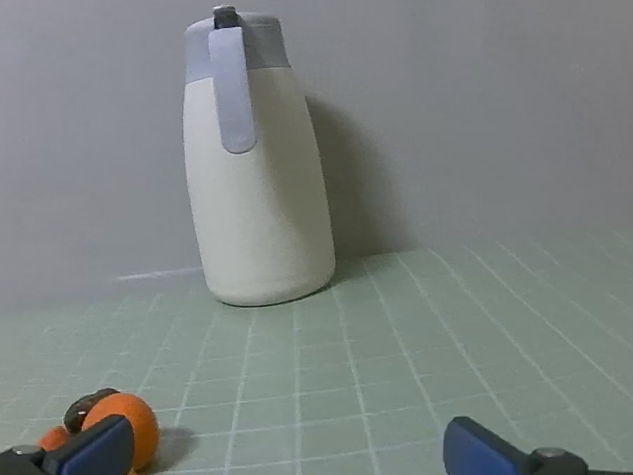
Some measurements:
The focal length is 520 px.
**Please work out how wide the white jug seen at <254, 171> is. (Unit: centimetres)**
12.0 centimetres wide.

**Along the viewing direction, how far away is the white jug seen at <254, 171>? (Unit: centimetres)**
Estimated at 43.6 centimetres.

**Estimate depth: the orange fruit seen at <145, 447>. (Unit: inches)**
Roughly 10.0 inches.

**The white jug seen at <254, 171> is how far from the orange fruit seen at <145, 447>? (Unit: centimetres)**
I'd say 26.3 centimetres.

